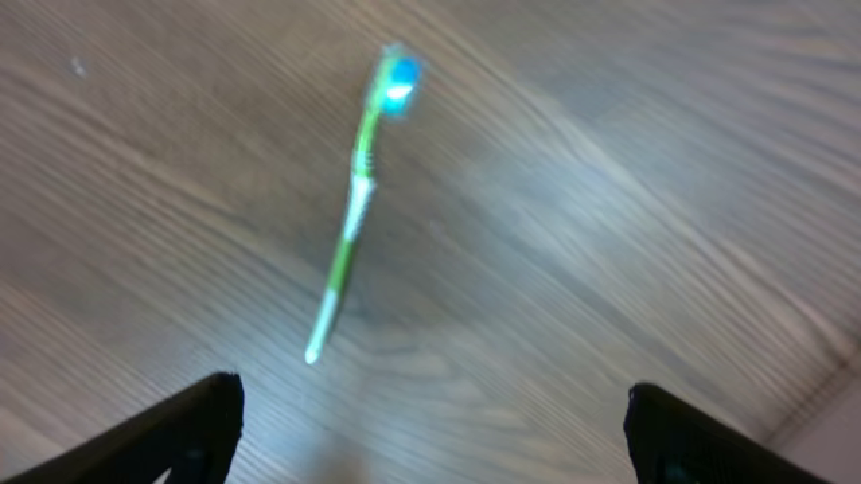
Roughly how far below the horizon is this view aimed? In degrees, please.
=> 82
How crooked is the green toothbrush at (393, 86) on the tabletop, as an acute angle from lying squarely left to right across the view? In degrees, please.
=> 70
